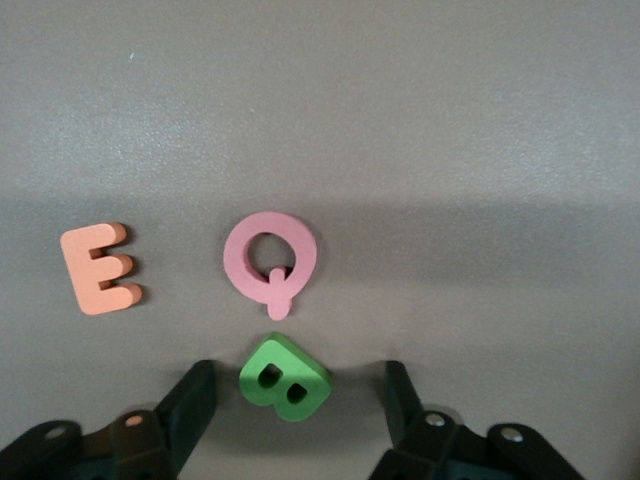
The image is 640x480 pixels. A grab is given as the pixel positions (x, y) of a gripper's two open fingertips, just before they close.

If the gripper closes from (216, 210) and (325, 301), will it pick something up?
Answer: Yes

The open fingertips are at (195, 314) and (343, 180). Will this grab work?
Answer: Yes

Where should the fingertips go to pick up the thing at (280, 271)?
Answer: [[212, 208], [330, 300]]

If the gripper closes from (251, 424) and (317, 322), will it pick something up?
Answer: Yes

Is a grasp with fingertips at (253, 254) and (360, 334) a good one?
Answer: No

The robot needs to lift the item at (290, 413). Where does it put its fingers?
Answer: [[249, 424], [322, 329]]

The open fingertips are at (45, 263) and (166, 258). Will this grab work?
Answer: Yes

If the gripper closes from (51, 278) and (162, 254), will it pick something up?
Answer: Yes

